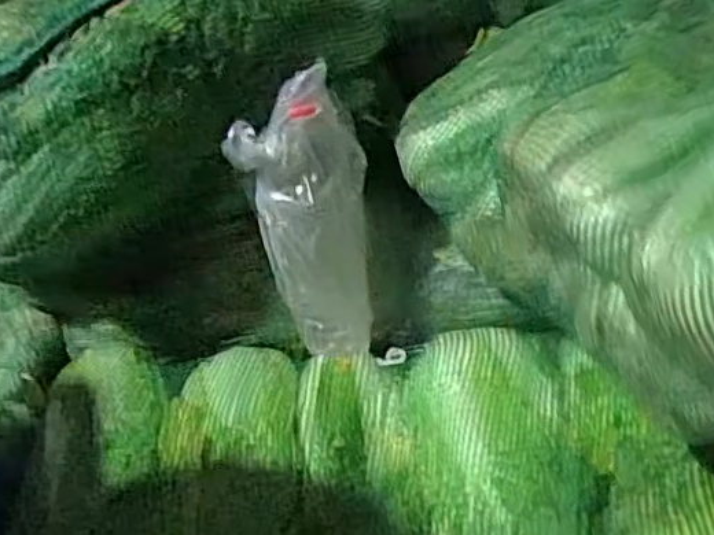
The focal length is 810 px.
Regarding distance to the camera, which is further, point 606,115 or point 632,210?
point 606,115

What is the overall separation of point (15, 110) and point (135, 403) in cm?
28.8

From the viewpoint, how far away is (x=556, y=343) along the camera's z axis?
0.739m

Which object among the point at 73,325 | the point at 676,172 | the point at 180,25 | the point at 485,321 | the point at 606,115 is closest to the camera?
the point at 676,172

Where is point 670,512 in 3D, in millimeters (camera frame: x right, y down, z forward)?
(233, 182, 597)

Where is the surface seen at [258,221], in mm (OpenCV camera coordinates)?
(-92, -43, 763)

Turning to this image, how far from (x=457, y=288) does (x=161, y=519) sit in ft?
1.117

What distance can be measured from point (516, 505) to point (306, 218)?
294mm

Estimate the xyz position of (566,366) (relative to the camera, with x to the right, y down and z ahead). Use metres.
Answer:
(0.186, 0.088, 0.716)

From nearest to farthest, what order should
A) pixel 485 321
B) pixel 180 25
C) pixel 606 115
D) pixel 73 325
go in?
pixel 606 115
pixel 180 25
pixel 485 321
pixel 73 325

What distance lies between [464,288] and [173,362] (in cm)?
29.9

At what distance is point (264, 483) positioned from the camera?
0.689m

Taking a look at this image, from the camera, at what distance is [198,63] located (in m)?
0.692

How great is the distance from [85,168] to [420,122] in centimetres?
29.9

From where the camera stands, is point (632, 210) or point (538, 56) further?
point (538, 56)

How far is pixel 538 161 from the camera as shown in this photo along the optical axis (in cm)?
57.5

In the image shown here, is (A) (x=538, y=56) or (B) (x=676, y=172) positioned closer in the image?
(B) (x=676, y=172)

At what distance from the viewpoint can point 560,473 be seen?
64.4cm

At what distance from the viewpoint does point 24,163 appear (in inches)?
25.94

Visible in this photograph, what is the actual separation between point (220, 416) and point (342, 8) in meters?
0.394

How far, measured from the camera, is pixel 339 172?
0.748 meters

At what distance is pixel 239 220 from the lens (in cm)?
77.9

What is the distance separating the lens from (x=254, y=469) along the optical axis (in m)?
0.701
